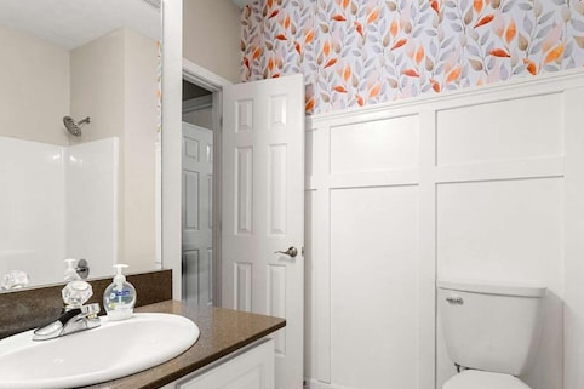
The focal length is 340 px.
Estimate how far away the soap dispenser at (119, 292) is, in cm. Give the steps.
Endpoints: (119, 263), (119, 320)
Physical size ≈ 17.3 cm
Size in pixels = 320 - 263 = 57 px
Depth = focal length · physical size / size in pixels = 340 · 17.3 / 57 = 103.2 cm
